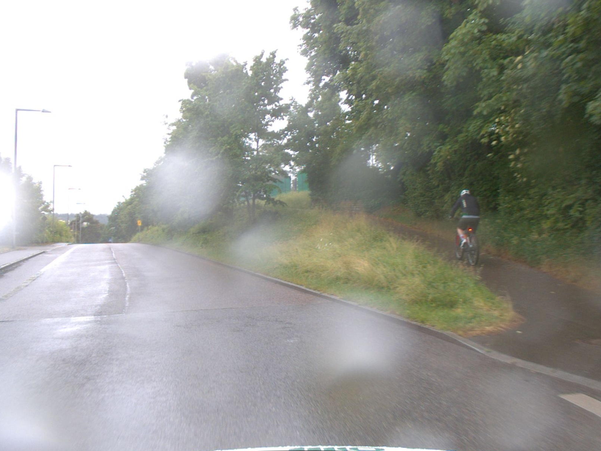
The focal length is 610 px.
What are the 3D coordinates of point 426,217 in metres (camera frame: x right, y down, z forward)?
(4.75, -0.28, 22.91)

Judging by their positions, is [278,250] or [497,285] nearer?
[497,285]

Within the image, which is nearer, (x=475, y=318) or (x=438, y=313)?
(x=475, y=318)

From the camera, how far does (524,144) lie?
15.0 meters

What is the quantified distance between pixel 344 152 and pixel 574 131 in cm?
1704

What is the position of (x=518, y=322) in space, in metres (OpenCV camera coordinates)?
(2.97, 1.26, 8.26)

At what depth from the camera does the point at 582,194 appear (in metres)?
12.6

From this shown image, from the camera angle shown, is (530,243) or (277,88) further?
(277,88)

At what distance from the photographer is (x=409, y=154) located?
22559 millimetres

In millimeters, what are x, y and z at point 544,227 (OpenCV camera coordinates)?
(5860, 51, 14536)

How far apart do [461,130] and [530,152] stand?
3095mm

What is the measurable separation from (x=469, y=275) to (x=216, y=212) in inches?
1169

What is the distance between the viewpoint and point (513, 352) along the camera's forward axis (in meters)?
6.78

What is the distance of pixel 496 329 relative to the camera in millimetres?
7752

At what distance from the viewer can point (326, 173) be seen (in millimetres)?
36517

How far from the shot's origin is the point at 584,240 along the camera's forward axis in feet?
41.1

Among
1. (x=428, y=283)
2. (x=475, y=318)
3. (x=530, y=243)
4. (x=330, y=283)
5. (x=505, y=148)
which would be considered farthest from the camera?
(x=505, y=148)

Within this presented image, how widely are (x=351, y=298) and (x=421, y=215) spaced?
1291 centimetres

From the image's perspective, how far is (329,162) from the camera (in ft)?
116

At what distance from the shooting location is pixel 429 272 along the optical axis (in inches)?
402

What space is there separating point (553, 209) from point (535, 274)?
9.72 ft

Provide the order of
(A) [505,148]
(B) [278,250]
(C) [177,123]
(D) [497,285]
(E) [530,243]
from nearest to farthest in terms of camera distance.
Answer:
(D) [497,285], (E) [530,243], (A) [505,148], (B) [278,250], (C) [177,123]

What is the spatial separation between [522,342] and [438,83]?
43.9 feet
